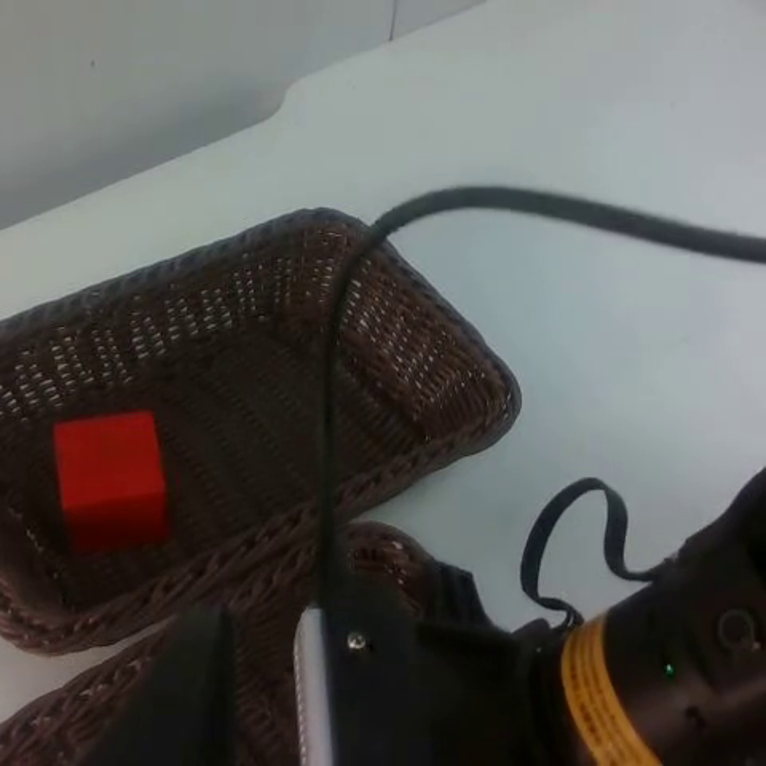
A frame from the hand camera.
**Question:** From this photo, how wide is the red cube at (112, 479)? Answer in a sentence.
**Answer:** Edge to edge, the red cube at (112, 479) spans 5.1 centimetres.

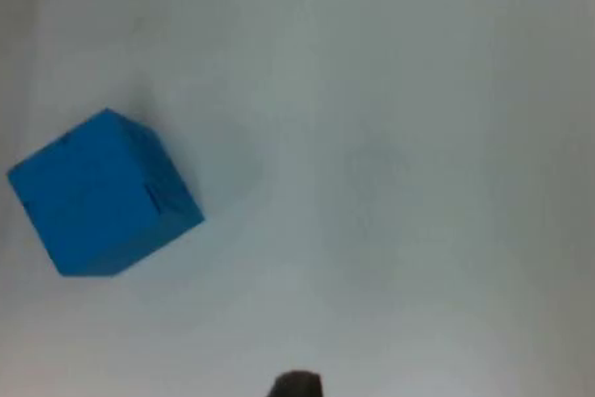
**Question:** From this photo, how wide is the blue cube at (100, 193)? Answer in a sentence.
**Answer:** Edge to edge, the blue cube at (100, 193) spans 6.4 centimetres.

